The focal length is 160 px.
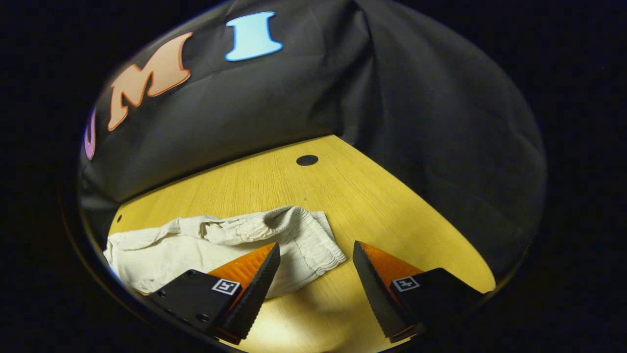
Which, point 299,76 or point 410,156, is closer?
point 299,76

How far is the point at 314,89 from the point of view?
0.414 metres

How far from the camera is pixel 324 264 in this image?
15.1 cm

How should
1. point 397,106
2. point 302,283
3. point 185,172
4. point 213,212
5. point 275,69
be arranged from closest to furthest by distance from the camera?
point 302,283 → point 213,212 → point 275,69 → point 185,172 → point 397,106

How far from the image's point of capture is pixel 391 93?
1.654ft

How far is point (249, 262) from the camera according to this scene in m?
0.100

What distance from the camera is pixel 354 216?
0.231 meters

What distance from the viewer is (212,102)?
0.327 m

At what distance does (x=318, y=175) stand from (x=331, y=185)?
0.052 meters

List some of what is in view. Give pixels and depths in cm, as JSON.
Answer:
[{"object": "gathered waist", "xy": [313, 240], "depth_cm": 17.6}]

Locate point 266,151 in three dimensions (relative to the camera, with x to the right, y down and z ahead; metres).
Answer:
(-0.158, -0.107, 0.494)

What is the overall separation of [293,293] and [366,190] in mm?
227

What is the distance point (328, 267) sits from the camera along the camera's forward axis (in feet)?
0.489

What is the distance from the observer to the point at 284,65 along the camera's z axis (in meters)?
0.333

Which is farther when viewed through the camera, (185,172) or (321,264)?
(185,172)

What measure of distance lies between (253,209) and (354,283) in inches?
8.58

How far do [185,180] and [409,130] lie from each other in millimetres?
879

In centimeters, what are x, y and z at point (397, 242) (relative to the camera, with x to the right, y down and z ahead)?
(11.3, 9.7, 17.7)
